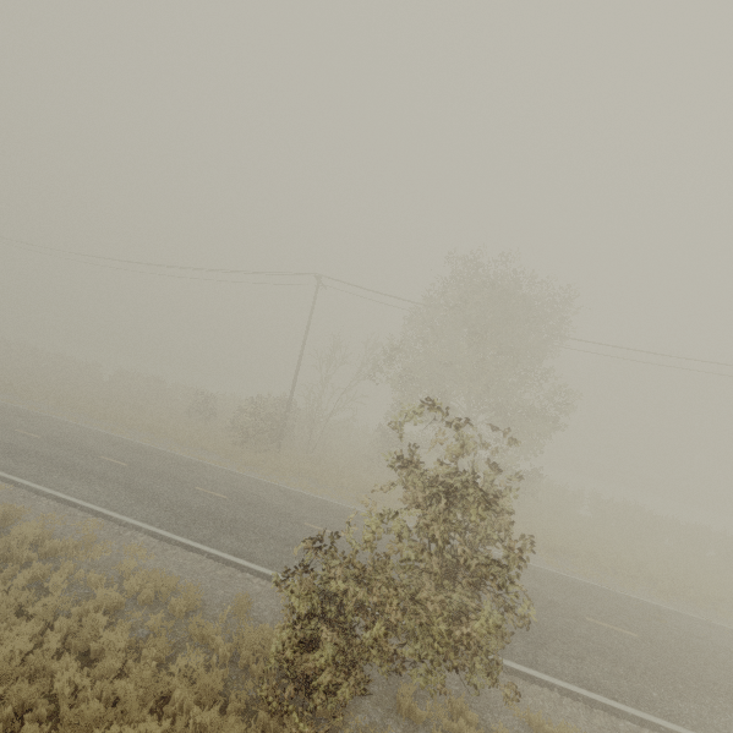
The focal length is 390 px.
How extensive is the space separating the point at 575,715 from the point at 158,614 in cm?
959

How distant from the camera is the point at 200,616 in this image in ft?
28.6

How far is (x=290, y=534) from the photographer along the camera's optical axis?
46.3 feet

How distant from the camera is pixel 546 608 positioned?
12.9 meters

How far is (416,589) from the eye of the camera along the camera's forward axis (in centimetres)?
807

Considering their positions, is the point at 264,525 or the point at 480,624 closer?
the point at 480,624

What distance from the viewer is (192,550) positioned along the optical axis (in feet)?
39.4

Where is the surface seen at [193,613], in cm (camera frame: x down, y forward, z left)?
(596, 944, 417)

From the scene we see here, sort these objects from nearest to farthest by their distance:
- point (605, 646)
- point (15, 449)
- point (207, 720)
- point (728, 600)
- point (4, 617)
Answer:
point (207, 720) < point (4, 617) < point (605, 646) < point (15, 449) < point (728, 600)

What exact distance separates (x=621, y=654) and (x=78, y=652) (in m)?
13.7

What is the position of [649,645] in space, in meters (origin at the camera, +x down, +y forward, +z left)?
(8.46, 12.15, -8.53)

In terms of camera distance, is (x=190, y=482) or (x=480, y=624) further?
(x=190, y=482)

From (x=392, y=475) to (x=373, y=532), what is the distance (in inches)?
791

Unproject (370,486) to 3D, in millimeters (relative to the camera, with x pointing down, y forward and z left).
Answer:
(6810, 22276, -171)

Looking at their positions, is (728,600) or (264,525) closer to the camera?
(264,525)

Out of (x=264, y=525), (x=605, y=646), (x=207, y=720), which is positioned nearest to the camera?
(x=207, y=720)

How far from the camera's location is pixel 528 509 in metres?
24.8

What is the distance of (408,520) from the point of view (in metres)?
18.8

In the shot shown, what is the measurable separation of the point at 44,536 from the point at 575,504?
30.5 m

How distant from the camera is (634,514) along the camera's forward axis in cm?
2637
